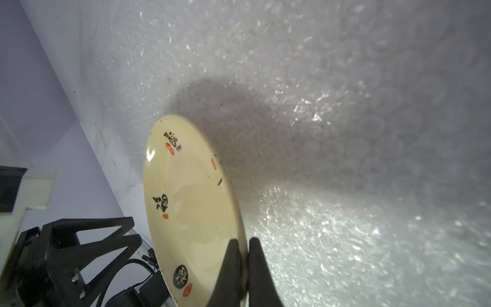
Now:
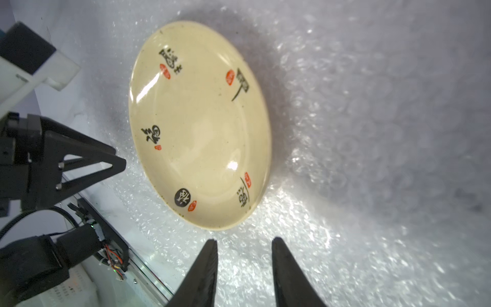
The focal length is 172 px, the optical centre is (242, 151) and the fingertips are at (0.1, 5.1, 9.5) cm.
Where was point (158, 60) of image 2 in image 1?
[164, 140]
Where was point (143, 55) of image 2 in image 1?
[152, 137]
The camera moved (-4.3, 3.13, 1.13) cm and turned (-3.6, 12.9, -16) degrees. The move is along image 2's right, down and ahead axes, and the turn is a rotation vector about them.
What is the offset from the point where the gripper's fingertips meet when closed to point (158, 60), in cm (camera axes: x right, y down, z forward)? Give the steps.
In image 1: (164, 140)
Lens distortion: small, but non-square pixels can throw off triangulation
Estimated depth ~ 14.1 cm
Right of the camera ~ -6.9 cm
Down from the camera ~ -6.9 cm
Offset = (right, down, depth) - fingertips = (-6.9, -6.9, 14.1) - (0.1, 5.1, 9.5) = (-7.0, -12.0, 4.6) cm
Between the fingers? no
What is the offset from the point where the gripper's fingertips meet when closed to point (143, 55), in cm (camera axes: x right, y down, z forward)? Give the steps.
In image 1: (152, 137)
Lens distortion: small, but non-square pixels can throw off triangulation
Estimated depth ~ 14.4 cm
Right of the camera ~ -8.3 cm
Down from the camera ~ -7.5 cm
Offset = (right, down, depth) - fingertips = (-8.3, -7.5, 14.4) - (0.1, 5.1, 9.5) = (-8.4, -12.6, 4.9) cm
Between the fingers? no
